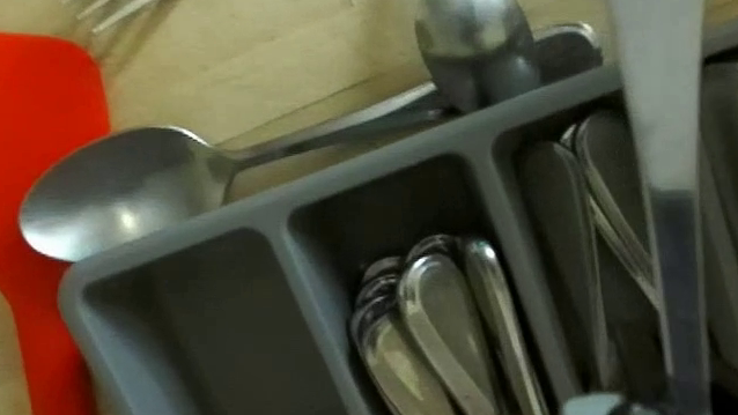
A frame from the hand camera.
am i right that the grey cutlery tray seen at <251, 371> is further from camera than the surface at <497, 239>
Yes
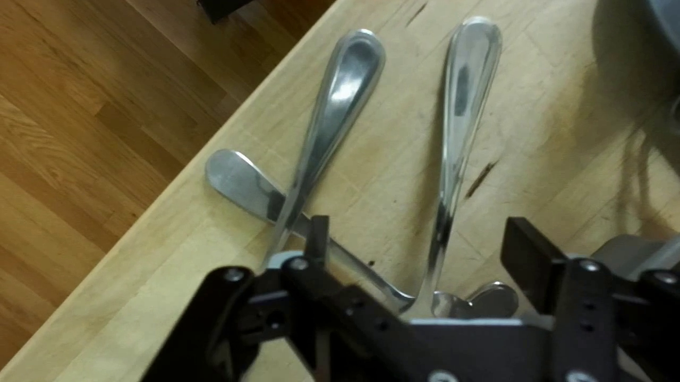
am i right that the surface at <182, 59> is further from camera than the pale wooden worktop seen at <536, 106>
Yes
